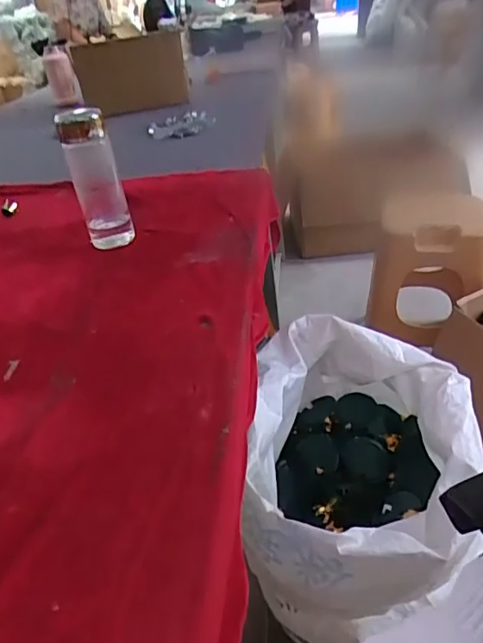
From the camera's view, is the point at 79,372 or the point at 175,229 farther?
the point at 175,229

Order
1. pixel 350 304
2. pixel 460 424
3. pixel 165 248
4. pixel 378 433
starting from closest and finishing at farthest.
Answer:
pixel 460 424, pixel 165 248, pixel 378 433, pixel 350 304

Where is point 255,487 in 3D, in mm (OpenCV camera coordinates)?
(17, 193, 594)

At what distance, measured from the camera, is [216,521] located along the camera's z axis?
406 millimetres

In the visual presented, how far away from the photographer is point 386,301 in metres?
1.661

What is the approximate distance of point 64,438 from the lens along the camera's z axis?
1.526 ft

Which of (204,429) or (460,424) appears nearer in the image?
(204,429)

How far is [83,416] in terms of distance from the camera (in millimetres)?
489

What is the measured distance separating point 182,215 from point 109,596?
0.644 m

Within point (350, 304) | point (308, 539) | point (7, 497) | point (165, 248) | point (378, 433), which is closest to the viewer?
point (7, 497)

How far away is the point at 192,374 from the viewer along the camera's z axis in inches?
20.10

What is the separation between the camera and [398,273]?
1.533 m

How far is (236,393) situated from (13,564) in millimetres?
234

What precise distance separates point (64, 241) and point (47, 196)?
0.222 metres

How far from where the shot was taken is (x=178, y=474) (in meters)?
0.410

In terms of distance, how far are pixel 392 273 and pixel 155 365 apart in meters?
1.144

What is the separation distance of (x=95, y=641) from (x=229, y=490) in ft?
0.508

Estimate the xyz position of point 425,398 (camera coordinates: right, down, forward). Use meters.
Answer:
(0.271, 0.114, 0.753)

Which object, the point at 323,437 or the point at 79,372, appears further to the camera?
the point at 323,437

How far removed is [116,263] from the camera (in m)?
0.746

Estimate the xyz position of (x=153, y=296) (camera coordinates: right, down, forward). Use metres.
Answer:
(-0.112, -0.032, 0.651)

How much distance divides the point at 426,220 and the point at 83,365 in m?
1.133

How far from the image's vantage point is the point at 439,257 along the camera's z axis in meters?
1.382
